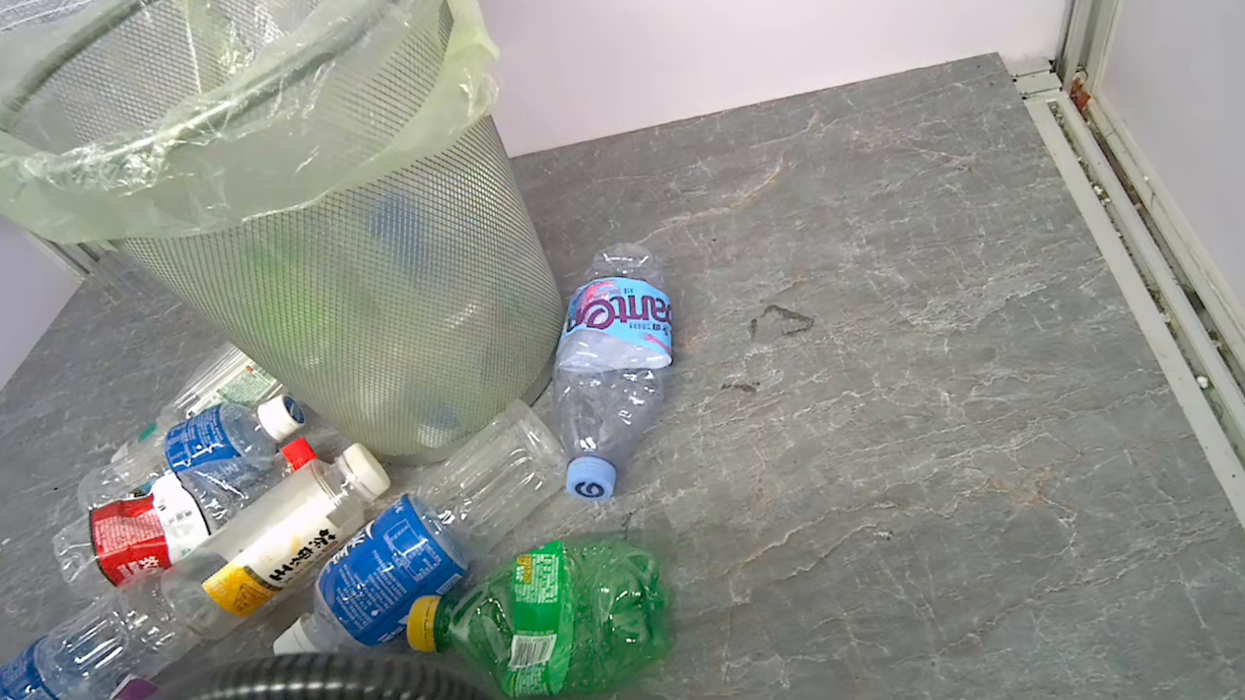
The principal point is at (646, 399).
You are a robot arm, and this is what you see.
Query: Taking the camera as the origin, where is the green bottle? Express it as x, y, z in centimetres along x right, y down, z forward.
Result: (-5.8, 12.7, 38.7)
